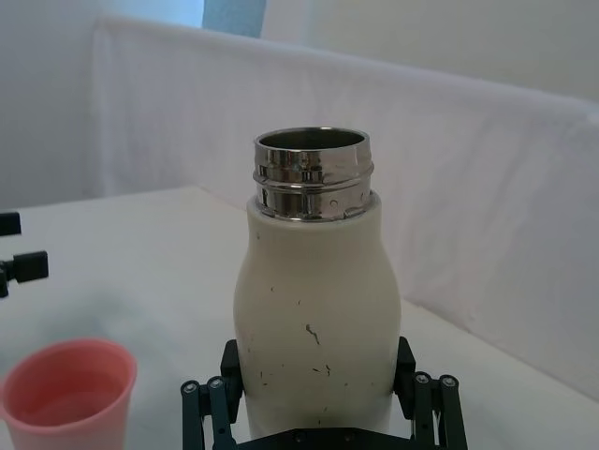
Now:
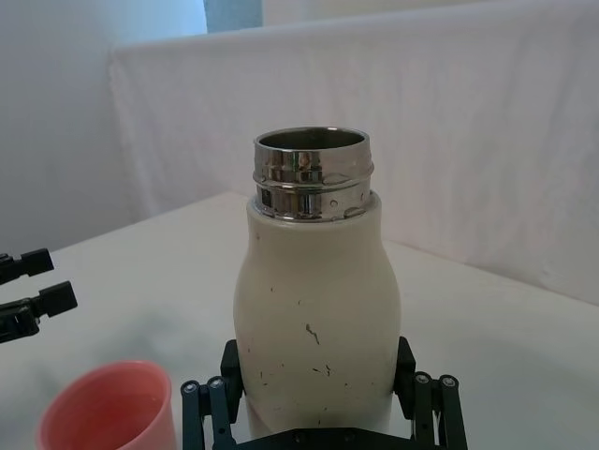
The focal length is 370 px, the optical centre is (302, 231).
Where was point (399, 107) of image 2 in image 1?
[375, 147]
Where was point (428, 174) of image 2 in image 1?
[389, 212]
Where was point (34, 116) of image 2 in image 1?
out of view
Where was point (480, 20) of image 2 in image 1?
[458, 91]
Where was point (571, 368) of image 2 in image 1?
[479, 403]
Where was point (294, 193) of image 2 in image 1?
moved
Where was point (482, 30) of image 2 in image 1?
[458, 100]
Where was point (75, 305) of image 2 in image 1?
[46, 275]
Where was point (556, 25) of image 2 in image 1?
[515, 114]
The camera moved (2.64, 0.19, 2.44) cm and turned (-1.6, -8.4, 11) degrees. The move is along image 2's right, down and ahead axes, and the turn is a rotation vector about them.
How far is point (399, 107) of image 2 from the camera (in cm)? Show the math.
Same point in image 1: (375, 147)
Lens distortion: small
Corrected for the turn = (375, 147) rotated by (1.6, 8.4, -11) degrees = (414, 114)
Disparity in x = 414 - 399 = 15 px
Pixels from centre = 414 - 302 = 112 px
Depth = (focal length * move right - pixels from centre * move ahead) / disparity = (370 * 2.64 - 112 * 2.44) / 15 = (976.8 - 273.28) / 15 = 703.52 / 15 = 46.9 cm
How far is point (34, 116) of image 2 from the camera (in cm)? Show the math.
Same point in image 1: out of view, so can't triangulate
Depth by eye: about 78.8 cm
